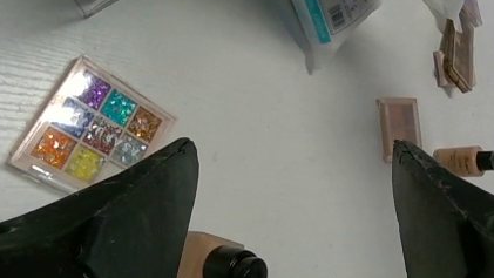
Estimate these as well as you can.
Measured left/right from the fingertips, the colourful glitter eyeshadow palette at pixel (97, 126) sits 11.9 cm left.
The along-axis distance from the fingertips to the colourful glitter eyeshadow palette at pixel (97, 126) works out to 7.4 cm.
